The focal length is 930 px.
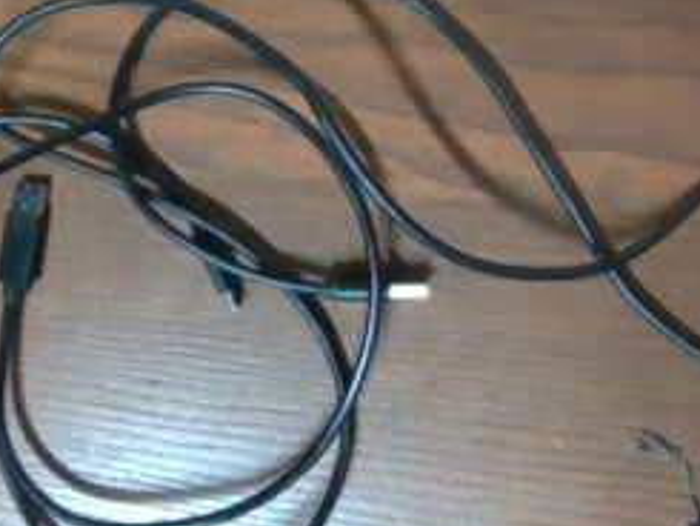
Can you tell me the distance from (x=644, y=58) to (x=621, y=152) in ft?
0.106

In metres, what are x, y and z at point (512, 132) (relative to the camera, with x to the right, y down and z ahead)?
(0.054, -0.045, 0.330)

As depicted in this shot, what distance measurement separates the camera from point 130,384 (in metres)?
0.338

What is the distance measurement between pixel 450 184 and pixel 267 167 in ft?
0.211

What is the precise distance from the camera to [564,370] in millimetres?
331

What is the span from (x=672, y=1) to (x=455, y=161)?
0.087 metres

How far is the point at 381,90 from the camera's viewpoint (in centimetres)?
33.2

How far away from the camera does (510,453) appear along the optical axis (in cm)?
33.3

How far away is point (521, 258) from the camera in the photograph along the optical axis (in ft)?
1.086

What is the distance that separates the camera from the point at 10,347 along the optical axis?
0.340 m

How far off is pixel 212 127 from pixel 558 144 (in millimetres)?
120

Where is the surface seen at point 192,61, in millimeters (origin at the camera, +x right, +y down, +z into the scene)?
(-58, -74, 335)

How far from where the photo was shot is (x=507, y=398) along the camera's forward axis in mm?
332

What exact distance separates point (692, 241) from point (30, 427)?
244 mm

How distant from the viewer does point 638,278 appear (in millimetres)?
329

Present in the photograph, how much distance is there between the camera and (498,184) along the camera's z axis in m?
0.331

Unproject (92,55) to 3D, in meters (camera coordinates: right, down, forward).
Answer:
(-0.097, -0.078, 0.337)

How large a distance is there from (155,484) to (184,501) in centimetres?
1.2
